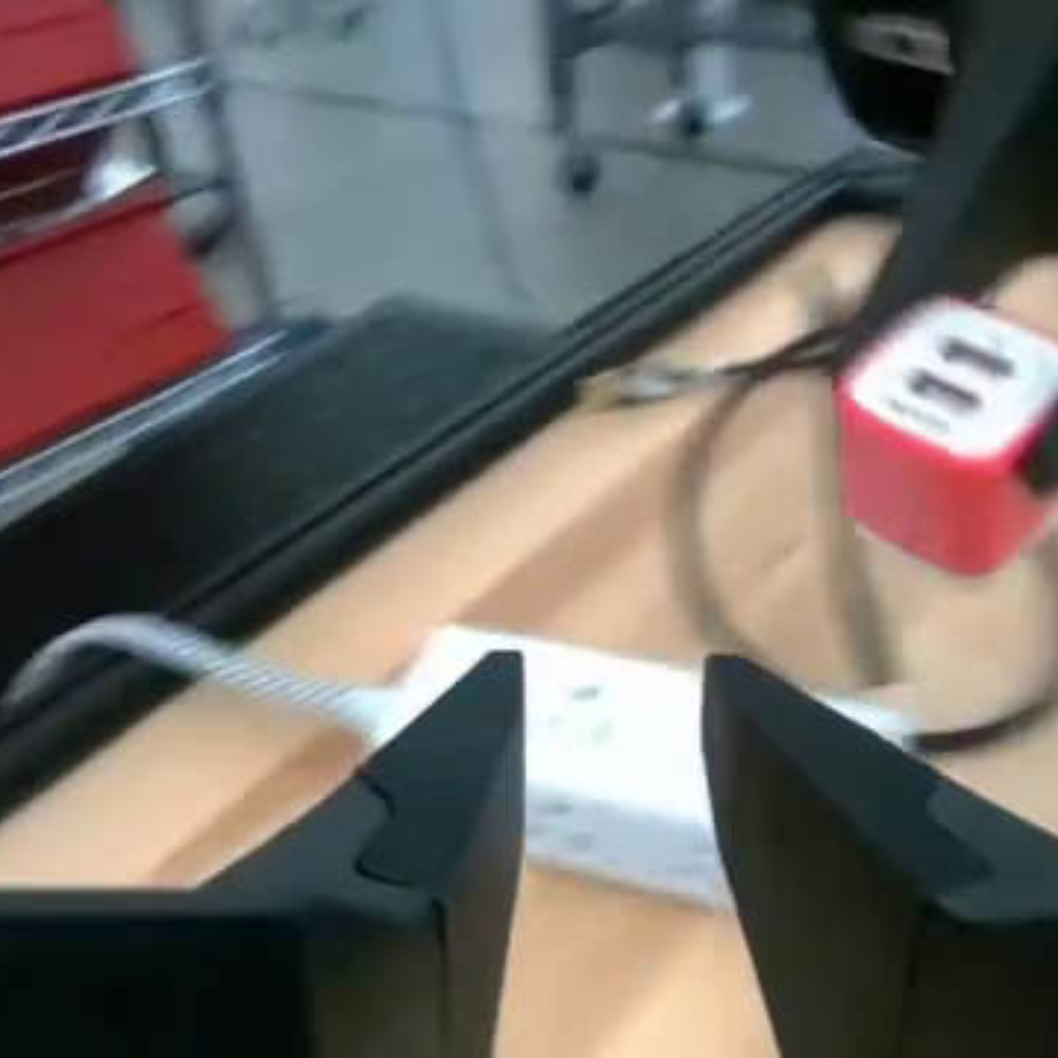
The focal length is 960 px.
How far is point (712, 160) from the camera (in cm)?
277.9
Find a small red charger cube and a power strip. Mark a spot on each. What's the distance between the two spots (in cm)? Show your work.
Small red charger cube: pixel (959, 380), depth: about 14.8 cm
Power strip: pixel (621, 824), depth: about 23.5 cm
Difference in the image plane: about 10.5 cm
Depth difference = 23.5 - 14.8 = 8.7 cm
Straight-line distance = sqrt(difference in the image plane^2 + depth difference^2) = sqrt(10.5^2 + 8.7^2) = 13.6 cm
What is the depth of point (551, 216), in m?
2.554
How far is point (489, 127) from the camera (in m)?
3.259
